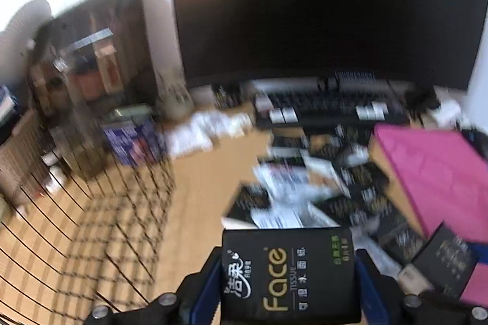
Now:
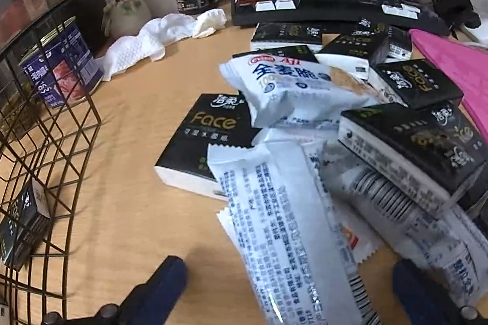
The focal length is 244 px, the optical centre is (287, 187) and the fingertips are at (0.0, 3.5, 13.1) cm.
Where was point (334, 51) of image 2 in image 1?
[316, 157]
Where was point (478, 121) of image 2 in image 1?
[410, 195]
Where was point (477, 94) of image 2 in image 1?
[416, 173]
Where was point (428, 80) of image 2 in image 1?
[367, 177]
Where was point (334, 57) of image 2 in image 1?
[314, 162]
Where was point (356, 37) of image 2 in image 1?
[329, 148]
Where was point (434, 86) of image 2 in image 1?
[369, 181]
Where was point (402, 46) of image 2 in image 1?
[362, 145]
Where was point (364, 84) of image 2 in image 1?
[330, 180]
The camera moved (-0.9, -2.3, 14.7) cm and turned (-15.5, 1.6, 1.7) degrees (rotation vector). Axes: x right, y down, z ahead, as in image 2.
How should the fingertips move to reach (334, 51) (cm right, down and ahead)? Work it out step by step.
In image 1: (316, 157)
Lens distortion: too large to triangulate
Estimated depth ≈ 16.4 cm
Right of the camera ≈ 3.6 cm
Down from the camera ≈ -10.5 cm
Offset = (right, down, depth) − fingertips = (3.6, -10.5, 16.4) − (0.0, 3.5, 13.1) = (3.6, -14.0, 3.3) cm
Between the fingers? no
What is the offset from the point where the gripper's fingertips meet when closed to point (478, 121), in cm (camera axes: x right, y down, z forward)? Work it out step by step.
In image 1: (410, 195)
Lens distortion: too large to triangulate
Estimated depth ≈ 16.4 cm
Right of the camera ≈ 17.3 cm
Down from the camera ≈ -6.0 cm
Offset = (right, down, depth) − fingertips = (17.3, -6.0, 16.4) − (0.0, 3.5, 13.1) = (17.3, -9.5, 3.3) cm
Between the fingers? no
